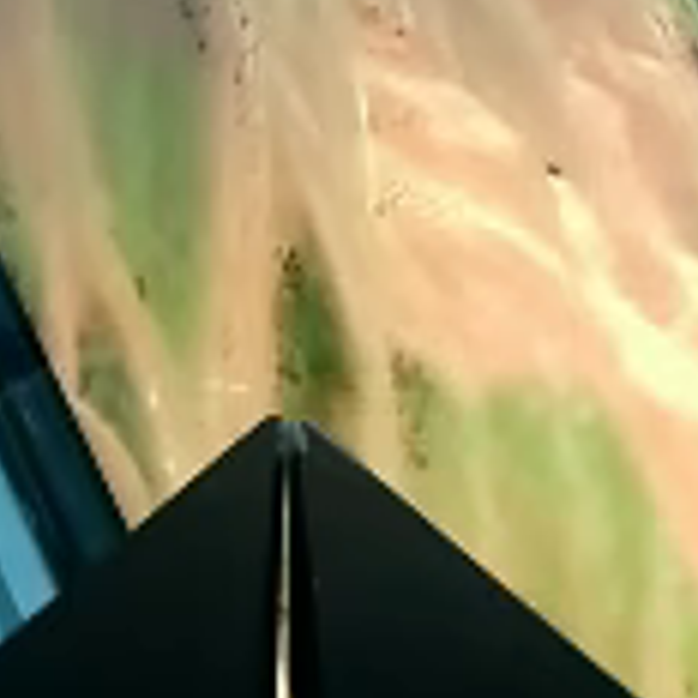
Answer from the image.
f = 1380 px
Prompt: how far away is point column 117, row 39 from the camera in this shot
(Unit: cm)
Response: Approx. 50.0 centimeters.

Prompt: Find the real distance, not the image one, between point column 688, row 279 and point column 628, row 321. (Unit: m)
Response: Approx. 0.024 meters.

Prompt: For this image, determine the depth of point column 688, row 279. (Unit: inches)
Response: Approx. 17.9 inches.

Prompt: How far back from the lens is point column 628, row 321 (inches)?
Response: Approx. 17.8 inches.

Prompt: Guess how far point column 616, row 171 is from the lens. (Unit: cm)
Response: Approx. 46.8 centimeters.

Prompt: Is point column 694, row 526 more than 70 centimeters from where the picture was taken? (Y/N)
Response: N.

